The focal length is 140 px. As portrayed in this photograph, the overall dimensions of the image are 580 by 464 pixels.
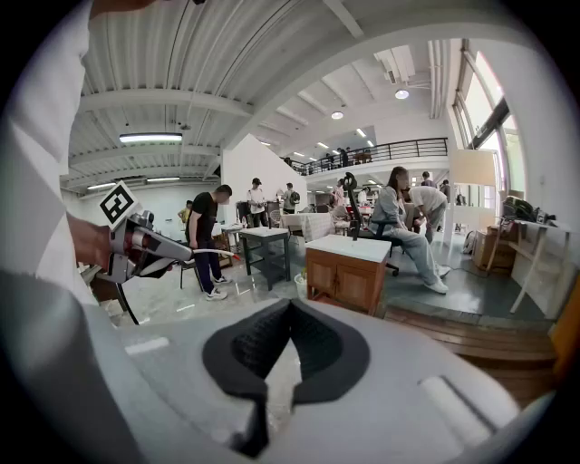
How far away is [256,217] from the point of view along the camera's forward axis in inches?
146.21

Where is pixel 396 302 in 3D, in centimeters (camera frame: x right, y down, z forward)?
(97.7, 65.7, 100.0)

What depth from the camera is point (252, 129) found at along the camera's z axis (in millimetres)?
2269

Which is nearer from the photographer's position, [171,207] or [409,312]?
[409,312]

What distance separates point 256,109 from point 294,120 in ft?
18.064

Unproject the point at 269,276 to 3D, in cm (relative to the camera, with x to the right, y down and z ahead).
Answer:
(-28.6, 61.6, 178.8)

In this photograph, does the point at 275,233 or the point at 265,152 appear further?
the point at 265,152

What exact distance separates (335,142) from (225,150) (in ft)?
20.512

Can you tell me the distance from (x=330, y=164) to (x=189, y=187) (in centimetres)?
705.6

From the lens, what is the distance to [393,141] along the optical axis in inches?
178.33

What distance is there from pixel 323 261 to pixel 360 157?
22.643ft

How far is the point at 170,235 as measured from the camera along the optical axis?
4.720 metres

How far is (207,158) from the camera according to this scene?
3806mm

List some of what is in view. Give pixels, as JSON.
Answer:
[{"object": "squeegee", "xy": [217, 251]}]

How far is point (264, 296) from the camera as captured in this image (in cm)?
169.9

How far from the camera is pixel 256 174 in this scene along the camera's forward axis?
4.117 metres

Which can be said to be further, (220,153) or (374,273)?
(220,153)

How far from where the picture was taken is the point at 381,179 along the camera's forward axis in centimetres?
599.7
